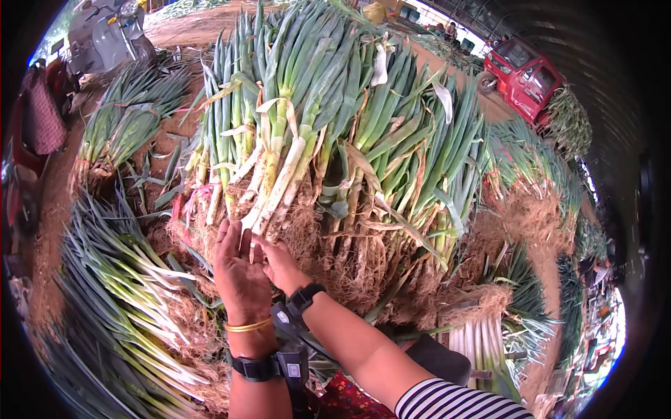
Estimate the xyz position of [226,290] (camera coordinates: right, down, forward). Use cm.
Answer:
(-11.3, 9.8, 21.0)

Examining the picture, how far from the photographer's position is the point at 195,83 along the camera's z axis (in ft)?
3.513

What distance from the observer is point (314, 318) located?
0.301 meters

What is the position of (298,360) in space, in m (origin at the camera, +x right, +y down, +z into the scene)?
(-0.033, 0.182, 0.200)

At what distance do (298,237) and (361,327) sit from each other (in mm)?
280

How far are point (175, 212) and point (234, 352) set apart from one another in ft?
1.848

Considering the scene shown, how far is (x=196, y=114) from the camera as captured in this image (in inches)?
40.33

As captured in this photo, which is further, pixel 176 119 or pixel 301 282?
pixel 176 119

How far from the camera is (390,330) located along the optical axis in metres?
0.753

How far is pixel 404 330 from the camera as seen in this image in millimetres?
715

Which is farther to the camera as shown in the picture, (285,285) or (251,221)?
(251,221)

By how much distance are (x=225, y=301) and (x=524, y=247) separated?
6.340ft

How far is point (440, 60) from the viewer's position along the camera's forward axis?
9.405 ft

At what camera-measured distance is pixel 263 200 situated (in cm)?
45.3

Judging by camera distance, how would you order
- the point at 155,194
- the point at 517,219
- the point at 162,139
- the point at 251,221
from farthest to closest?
1. the point at 517,219
2. the point at 162,139
3. the point at 155,194
4. the point at 251,221

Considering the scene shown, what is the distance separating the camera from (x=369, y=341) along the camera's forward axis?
0.860 feet

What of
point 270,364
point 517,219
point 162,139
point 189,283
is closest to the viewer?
point 270,364

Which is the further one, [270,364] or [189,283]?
[189,283]

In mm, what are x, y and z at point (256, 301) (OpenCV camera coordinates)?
(-83, 115, 224)

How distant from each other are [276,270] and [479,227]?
130.6cm

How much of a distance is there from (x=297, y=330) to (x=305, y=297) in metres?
0.066

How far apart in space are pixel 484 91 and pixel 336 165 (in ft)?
12.551

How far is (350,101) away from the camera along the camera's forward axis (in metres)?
0.540
